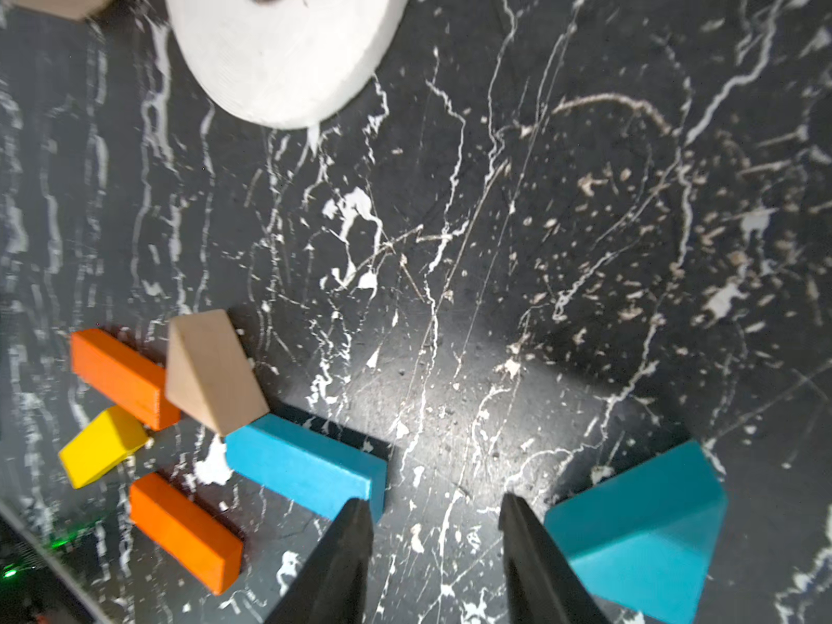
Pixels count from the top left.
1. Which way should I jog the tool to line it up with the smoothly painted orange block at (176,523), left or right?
left
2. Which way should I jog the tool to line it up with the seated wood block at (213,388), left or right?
left
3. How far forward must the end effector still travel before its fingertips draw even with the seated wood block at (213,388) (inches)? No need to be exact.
around 3 in
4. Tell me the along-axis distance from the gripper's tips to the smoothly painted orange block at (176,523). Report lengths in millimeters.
around 77 mm
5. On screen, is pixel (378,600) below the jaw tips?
yes
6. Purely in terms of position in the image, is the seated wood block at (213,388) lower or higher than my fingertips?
higher
